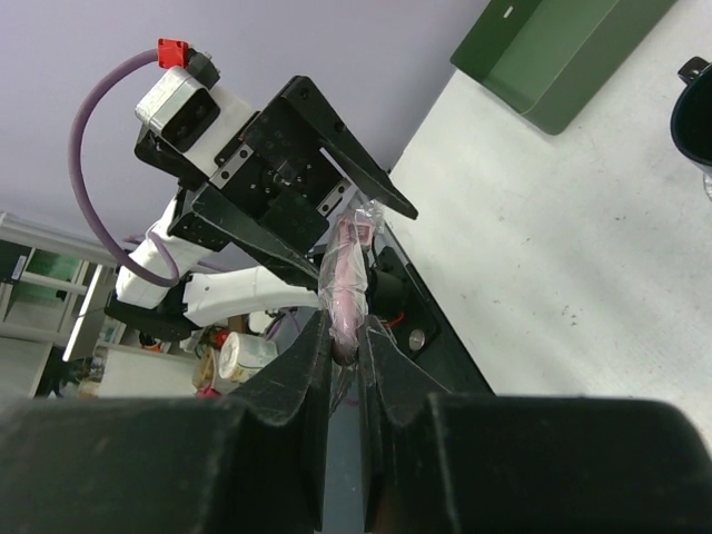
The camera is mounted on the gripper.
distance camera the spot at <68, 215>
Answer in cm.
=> roughly 73.5 cm
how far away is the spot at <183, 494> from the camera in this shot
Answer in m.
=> roughly 0.029 m
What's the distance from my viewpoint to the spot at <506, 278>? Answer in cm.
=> roughly 50.4 cm
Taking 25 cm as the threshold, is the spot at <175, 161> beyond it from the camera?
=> yes
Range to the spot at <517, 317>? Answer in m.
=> roughly 0.476 m
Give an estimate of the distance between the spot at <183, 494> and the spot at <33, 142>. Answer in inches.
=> roughly 32.0 in
